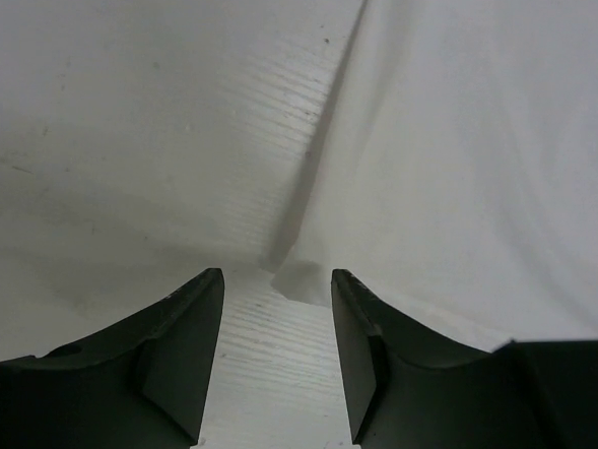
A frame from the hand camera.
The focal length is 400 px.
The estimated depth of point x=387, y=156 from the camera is 17.8 centimetres.
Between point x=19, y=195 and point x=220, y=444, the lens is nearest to point x=19, y=195.
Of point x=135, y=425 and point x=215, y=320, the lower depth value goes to point x=135, y=425.
